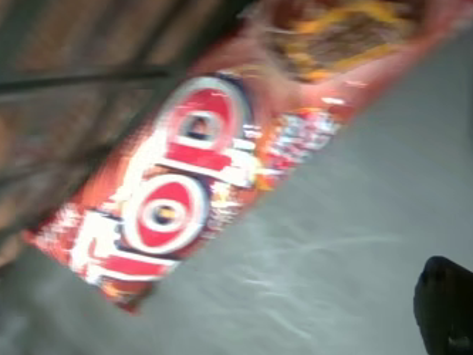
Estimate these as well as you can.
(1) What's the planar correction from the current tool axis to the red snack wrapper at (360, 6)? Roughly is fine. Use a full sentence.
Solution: Aligning the claw with the red snack wrapper at (360, 6) in the gripper's frame takes 2 in right and 2 in up.
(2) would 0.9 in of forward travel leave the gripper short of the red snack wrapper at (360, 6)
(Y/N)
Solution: Y
